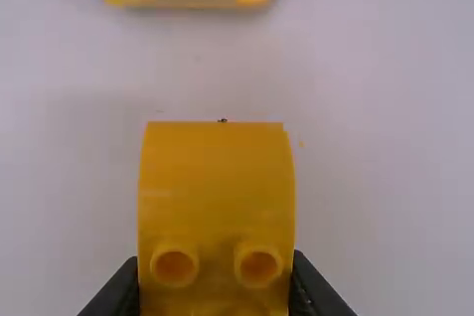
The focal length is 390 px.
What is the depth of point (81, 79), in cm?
13.2
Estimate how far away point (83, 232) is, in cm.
14.0
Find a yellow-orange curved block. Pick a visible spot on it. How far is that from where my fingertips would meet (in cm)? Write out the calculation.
Where the fingertips would meet: pixel (214, 275), depth ≈ 9.5 cm
Yellow-orange curved block: pixel (216, 200), depth ≈ 7.8 cm
Ahead = object depth - fingertip depth = 7.8 - 9.5 = -1.7 cm
Right of the fingertips ≈ 0.0 cm
Down from the fingertips ≈ -2.1 cm
Total distance = sqrt(ahead^2 + right^2 + down^2) = sqrt((-1.7)^2 + 0.0^2 + (-2.1)^2) = 2.7 cm
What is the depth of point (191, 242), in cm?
7.7
